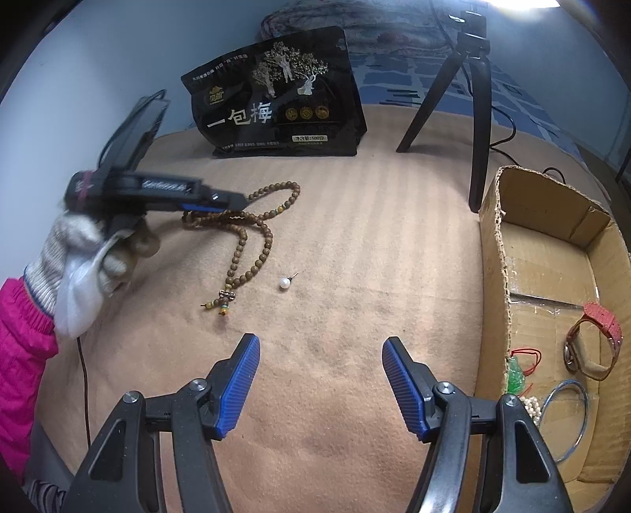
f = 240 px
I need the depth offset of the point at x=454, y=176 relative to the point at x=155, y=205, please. about 6.5 cm
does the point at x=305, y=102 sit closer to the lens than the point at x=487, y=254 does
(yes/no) no
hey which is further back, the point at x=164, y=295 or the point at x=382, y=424 the point at x=164, y=295
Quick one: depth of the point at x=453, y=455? about 4.1 cm
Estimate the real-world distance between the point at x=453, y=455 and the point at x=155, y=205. about 22.8 cm
